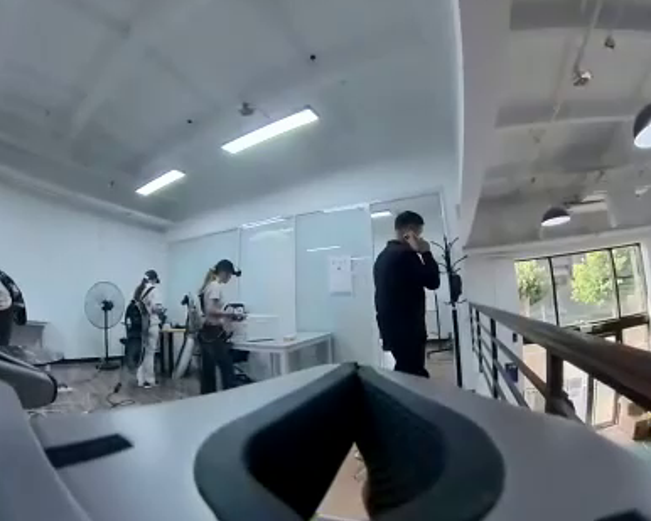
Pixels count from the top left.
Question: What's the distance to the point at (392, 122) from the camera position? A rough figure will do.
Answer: Somewhere near 329 cm.

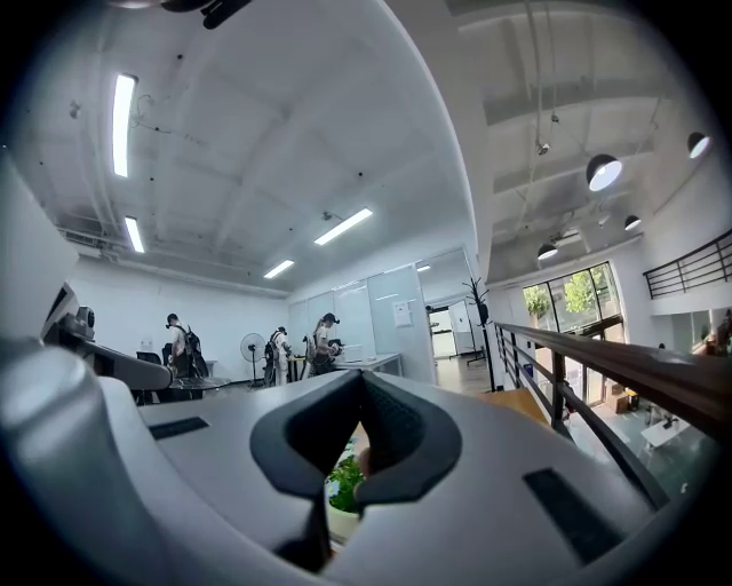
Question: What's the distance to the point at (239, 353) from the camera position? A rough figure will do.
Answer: Somewhere near 438 cm.

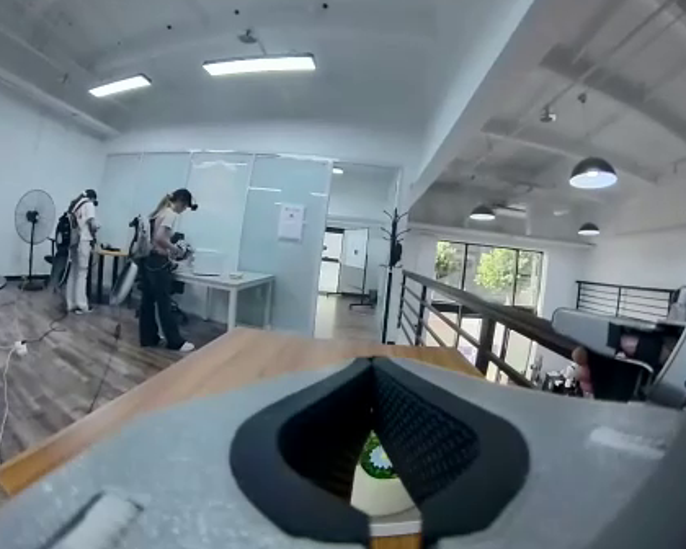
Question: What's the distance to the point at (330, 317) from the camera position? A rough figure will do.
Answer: Somewhere near 475 cm.

